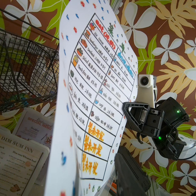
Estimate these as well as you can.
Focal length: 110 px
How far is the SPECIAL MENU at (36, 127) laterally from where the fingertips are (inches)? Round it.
8 left
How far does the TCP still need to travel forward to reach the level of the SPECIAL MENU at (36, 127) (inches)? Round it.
9
